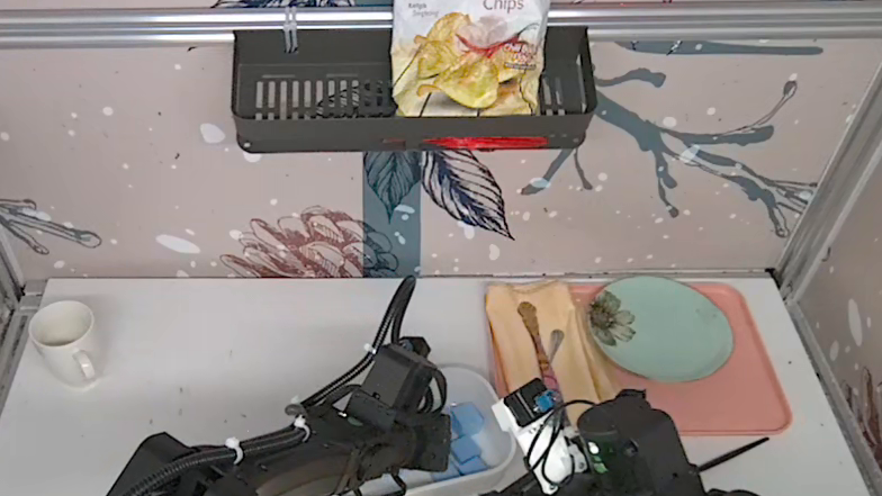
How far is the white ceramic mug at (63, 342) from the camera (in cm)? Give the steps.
Edge pixels: (63, 299), (63, 384)
True size ≈ 11.0 cm
Size in pixels = 384 - 299 = 85 px
Focal length ≈ 820 px
Depth = focal length · true size / size in pixels = 820 · 11.0 / 85 = 106.1 cm
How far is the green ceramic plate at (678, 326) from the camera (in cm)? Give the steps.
Edge pixels: (631, 334), (726, 318)
True size ≈ 13.8 cm
Size in pixels = √((726 - 631)² + (334 - 318)²) = 96 px
Depth = focal length · true size / size in pixels = 820 · 13.8 / 96 = 117.9 cm
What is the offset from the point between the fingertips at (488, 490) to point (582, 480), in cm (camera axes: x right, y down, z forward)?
6.2, -2.7, -10.5
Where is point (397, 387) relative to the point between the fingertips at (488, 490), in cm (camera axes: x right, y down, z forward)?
-8.9, -10.1, -1.1
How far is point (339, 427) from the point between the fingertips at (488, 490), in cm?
17.0
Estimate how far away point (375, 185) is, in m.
1.156
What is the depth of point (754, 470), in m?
1.023
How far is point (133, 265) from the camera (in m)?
1.245
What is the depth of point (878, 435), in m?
1.075
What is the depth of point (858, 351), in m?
1.121
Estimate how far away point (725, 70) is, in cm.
102.2
